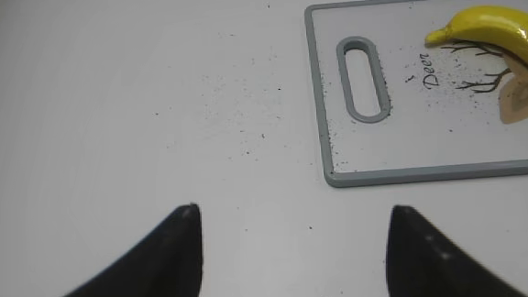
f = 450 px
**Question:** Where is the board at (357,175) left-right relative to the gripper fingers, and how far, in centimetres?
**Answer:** 5.5 centimetres to the right

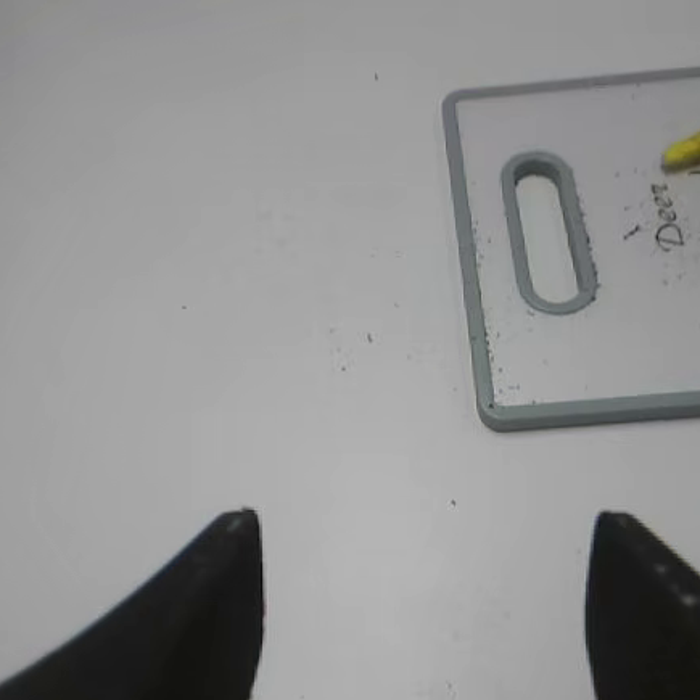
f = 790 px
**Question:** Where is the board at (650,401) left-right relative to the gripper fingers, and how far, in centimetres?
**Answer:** 10.8 centimetres to the right

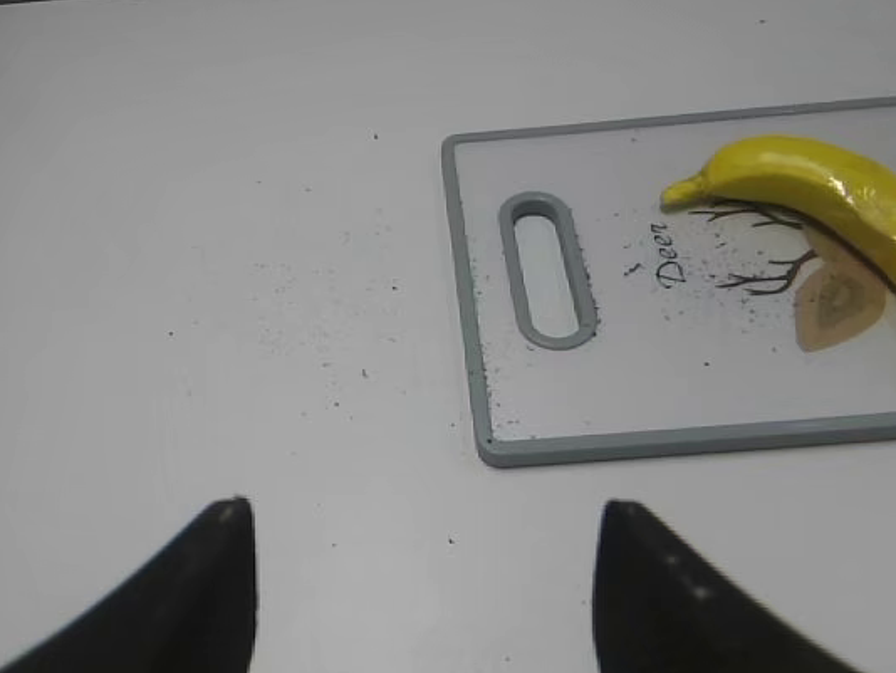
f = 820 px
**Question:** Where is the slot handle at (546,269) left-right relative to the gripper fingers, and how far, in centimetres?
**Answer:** 6.8 centimetres to the right

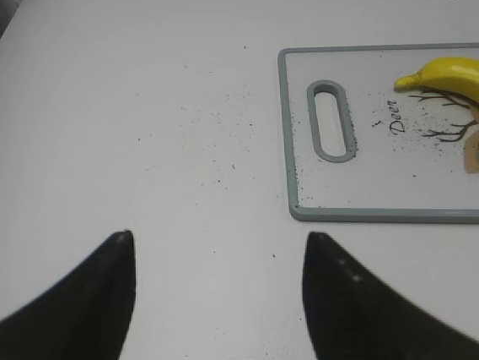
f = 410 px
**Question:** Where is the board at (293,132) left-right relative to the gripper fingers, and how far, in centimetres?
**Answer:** 8.0 centimetres to the right

